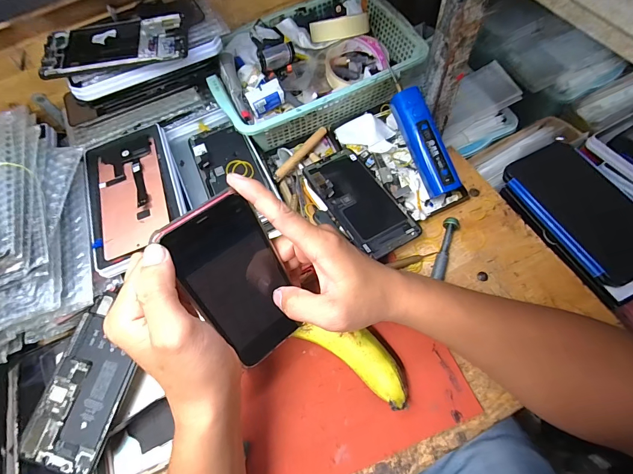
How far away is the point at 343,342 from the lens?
0.316 m

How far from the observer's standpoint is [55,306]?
0.315m

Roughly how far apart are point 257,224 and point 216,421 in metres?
0.142

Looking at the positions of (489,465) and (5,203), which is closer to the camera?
(5,203)

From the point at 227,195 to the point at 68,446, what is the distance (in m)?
0.276

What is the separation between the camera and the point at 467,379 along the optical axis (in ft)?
1.070

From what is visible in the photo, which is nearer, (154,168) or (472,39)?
(472,39)

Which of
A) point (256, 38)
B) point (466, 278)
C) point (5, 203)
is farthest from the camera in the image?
point (256, 38)

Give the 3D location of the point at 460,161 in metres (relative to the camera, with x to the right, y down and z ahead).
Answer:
(0.185, -0.097, 0.431)

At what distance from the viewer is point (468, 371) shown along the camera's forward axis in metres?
0.328

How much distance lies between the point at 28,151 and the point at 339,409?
1.310 feet

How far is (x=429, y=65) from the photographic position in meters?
0.364

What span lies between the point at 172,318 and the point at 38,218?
222 mm

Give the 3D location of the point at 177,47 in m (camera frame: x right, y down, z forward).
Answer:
(-0.147, -0.200, 0.353)

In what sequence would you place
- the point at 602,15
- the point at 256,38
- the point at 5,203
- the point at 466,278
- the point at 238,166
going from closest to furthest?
the point at 602,15 → the point at 5,203 → the point at 466,278 → the point at 238,166 → the point at 256,38

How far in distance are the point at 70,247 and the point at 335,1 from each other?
47.7cm

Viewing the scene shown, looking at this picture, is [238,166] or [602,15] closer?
[602,15]

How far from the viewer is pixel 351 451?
1.002 feet

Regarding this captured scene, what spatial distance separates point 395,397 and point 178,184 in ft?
1.047

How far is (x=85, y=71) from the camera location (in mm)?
354

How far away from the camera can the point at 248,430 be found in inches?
12.57

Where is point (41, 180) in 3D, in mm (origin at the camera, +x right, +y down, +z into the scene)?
(-285, -58, 347)

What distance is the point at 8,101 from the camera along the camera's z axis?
41.6 cm
